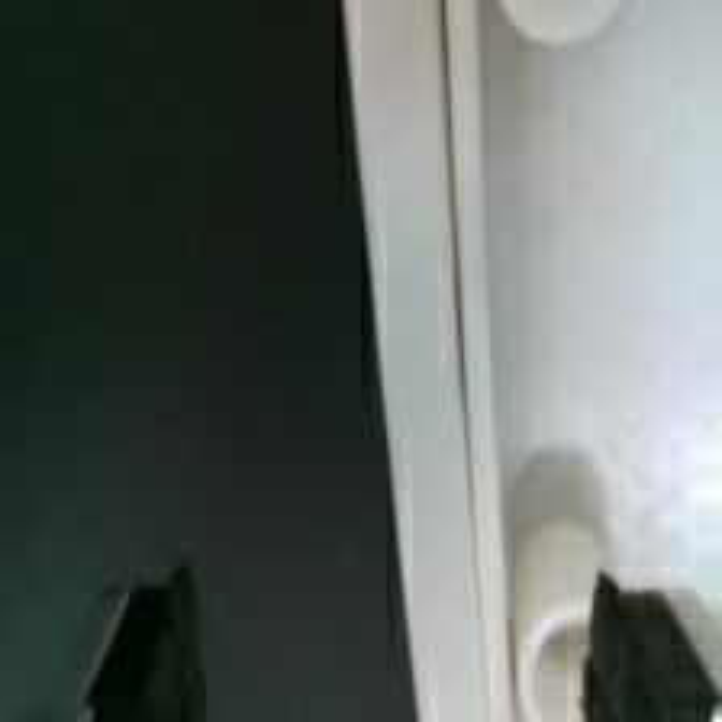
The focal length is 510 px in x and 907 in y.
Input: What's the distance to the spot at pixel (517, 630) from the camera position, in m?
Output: roughly 0.16 metres
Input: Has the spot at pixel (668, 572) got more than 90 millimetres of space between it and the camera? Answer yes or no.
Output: yes
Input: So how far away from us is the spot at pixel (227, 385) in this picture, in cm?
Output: roughly 19 centimetres
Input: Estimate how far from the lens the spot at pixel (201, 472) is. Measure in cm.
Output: roughly 20 centimetres
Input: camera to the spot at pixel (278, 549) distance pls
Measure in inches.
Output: roughly 8 inches
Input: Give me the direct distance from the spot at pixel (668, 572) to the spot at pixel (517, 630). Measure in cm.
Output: roughly 5 centimetres
